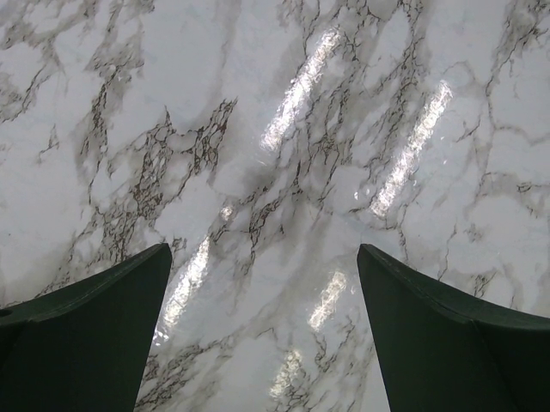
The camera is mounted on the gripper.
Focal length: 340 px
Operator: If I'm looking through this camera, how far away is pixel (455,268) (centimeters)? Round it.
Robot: 29 cm, roughly.
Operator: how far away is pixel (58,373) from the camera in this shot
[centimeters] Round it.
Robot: Roughly 7 cm from the viewpoint.
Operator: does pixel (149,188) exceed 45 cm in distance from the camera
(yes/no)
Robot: no
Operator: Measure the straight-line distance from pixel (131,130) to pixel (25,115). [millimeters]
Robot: Approximately 85 mm.
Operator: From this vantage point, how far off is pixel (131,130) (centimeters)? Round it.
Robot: Around 27 cm.
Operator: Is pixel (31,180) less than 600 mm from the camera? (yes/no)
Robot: yes
